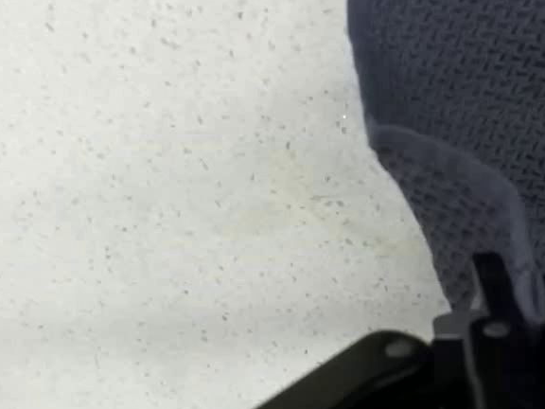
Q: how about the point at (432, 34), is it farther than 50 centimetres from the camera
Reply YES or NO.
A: NO
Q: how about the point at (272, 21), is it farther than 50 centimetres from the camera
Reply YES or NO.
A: NO
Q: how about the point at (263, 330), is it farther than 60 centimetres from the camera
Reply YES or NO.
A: NO
